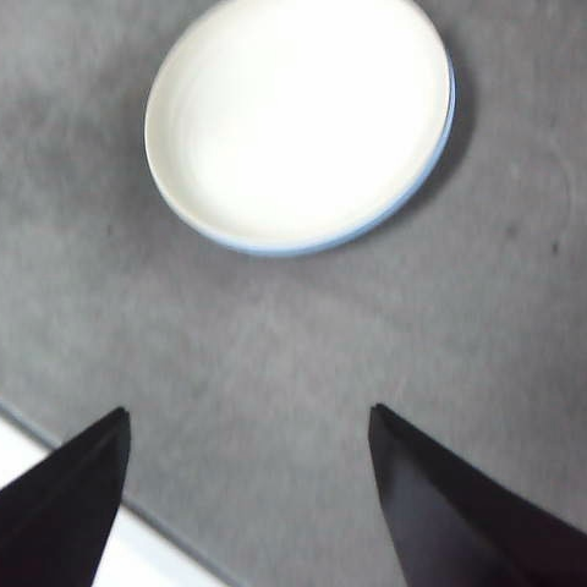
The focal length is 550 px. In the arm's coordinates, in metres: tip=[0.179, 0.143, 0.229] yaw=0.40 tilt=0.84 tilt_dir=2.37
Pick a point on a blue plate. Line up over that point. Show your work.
Blue plate: pixel (431, 166)
Where the gripper would land: (396, 481)
Offset right in the picture ≈ 0.040 m
Offset up in the picture ≈ 0.172 m
Picture right, in the arm's axes = (cos(yaw), sin(yaw)) = (cos(0.40), sin(0.40)) = (0.921, 0.389)
Picture up, in the arm's axes = (-sin(yaw), cos(yaw)) = (-0.389, 0.921)
Move = offset right · picture right + offset up · picture up = 0.040 · (0.921, 0.389) + 0.172 · (-0.389, 0.921) = (-0.030, 0.174) m
Target = tip + move = (0.179, 0.143) + (-0.030, 0.174) = (0.149, 0.317) m
Distance to move = √((-0.030)² + 0.174²) = 0.177 m
Lined up already (within 0.02 m)? 0.177 ≥ 0.02, so no
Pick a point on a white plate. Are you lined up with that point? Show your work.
White plate: pixel (299, 115)
Where the gripper would land: (396, 481)
Offset right in the picture ≈ -0.041 m
Offset up in the picture ≈ 0.241 m
Picture right, in the arm's axes = (cos(yaw), sin(yaw)) = (cos(0.40), sin(0.40)) = (0.921, 0.389)
Picture up, in the arm's axes = (-sin(yaw), cos(yaw)) = (-0.389, 0.921)
Move = offset right · picture right + offset up · picture up = -0.041 · (0.921, 0.389) + 0.241 · (-0.389, 0.921) = (-0.132, 0.206) m
Target = tip + move = (0.179, 0.143) + (-0.132, 0.206) = (0.047, 0.349) m
Distance to move = √((-0.132)² + 0.206²) = 0.245 m
Lined up (within 0.02 m)? 0.245 ≥ 0.02, so no
